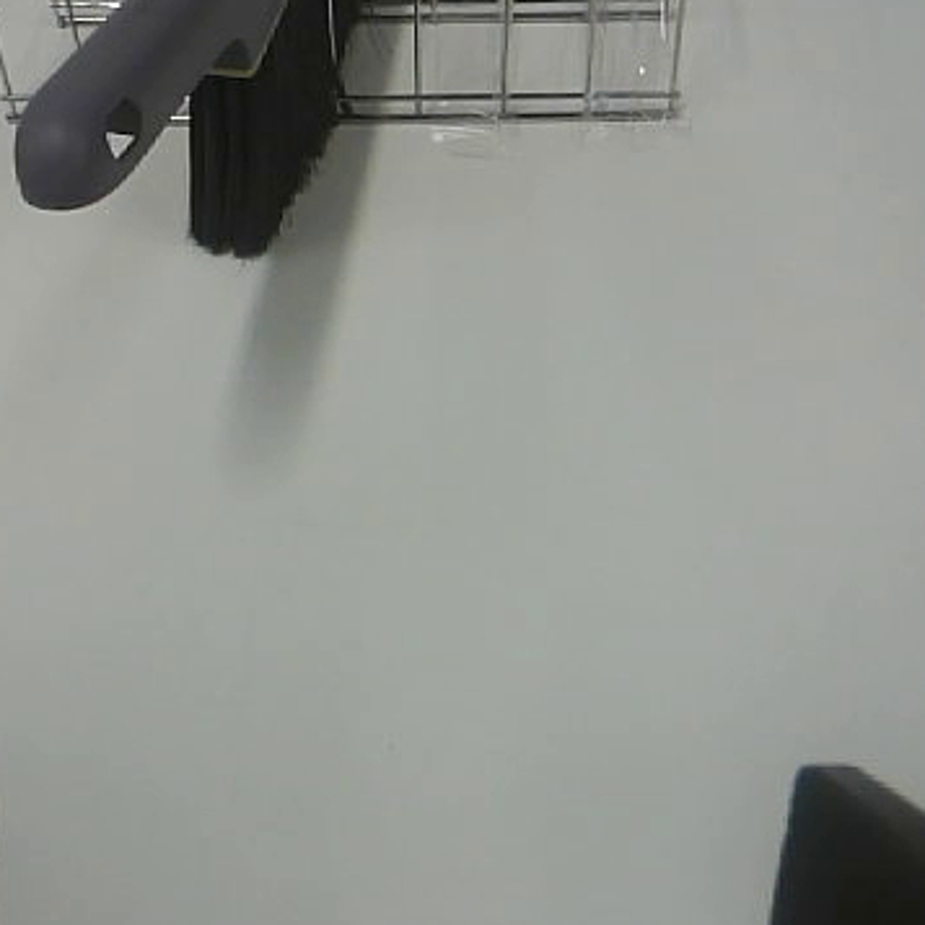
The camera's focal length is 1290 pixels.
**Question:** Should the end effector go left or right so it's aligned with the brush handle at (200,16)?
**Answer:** Left

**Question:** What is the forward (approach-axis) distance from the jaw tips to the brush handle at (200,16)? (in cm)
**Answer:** 33.7 cm

